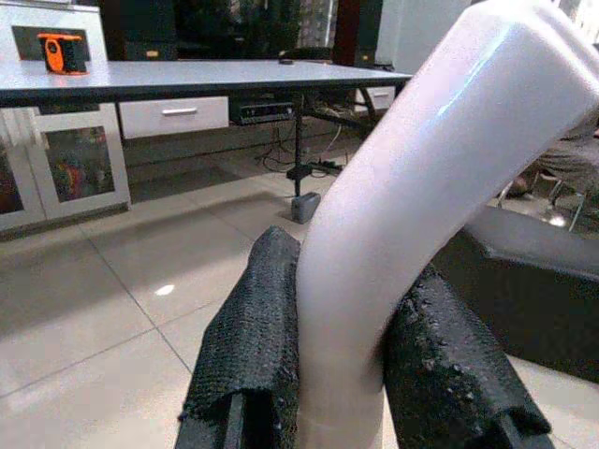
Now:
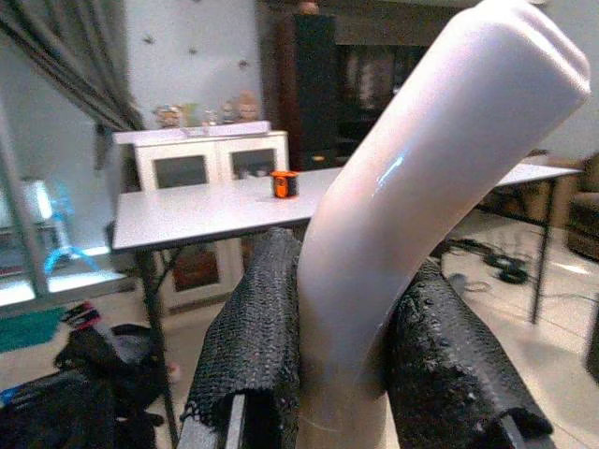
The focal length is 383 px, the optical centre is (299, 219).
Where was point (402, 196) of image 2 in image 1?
moved
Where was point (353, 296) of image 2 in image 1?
moved
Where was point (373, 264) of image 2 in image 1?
moved
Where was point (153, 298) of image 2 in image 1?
out of view
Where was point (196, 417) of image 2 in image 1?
on the gripper
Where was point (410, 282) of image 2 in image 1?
on the gripper
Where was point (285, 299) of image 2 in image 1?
on the gripper
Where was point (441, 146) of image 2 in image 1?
moved
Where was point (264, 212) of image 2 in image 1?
[20, 80]
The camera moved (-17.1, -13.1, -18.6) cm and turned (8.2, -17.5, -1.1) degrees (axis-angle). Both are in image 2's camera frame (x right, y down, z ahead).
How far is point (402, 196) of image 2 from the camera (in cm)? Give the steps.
Same point in image 1: it moved, so can't triangulate
Depth ≈ 6.3 cm
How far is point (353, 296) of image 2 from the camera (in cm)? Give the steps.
Same point in image 1: it moved, so can't triangulate
Depth ≈ 6.8 cm
